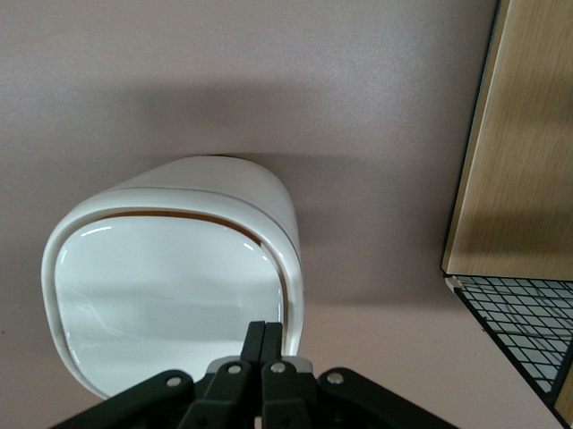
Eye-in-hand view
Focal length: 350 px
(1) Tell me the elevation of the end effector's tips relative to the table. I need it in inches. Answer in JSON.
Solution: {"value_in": 6.0}
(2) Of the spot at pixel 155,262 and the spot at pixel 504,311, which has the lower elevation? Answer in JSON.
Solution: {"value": "spot at pixel 504,311"}
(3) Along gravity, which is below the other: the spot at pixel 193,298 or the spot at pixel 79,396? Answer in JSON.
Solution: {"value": "spot at pixel 79,396"}
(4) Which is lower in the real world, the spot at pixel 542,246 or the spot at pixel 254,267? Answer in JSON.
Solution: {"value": "spot at pixel 542,246"}
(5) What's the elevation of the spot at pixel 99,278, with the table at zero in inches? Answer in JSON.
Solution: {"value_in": 5.4}
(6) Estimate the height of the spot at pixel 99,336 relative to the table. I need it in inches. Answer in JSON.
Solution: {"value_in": 5.4}
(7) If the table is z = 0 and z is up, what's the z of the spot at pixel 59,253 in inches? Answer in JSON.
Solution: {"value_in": 5.3}
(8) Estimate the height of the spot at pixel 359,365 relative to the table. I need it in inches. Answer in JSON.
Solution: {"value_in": 0.0}
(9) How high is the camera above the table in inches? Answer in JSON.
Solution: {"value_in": 11.0}
